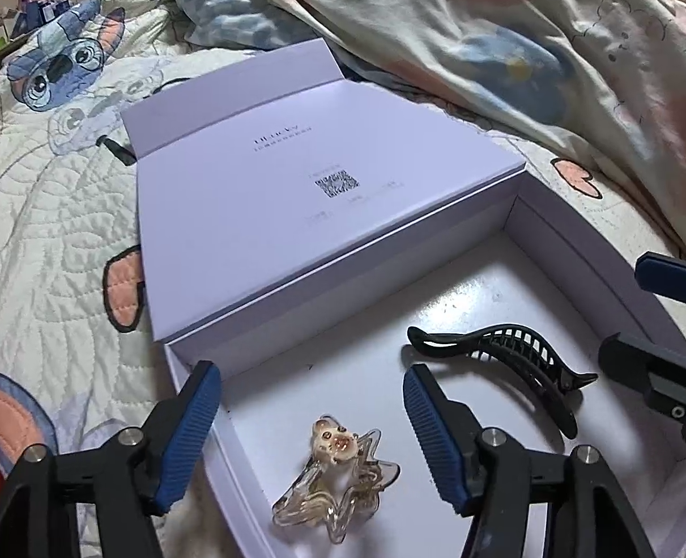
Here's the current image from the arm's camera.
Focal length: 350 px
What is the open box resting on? The open box is resting on bedding with cartoon prints.
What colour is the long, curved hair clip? Black
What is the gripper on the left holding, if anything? Nothing
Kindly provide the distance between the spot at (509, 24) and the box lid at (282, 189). 34 cm
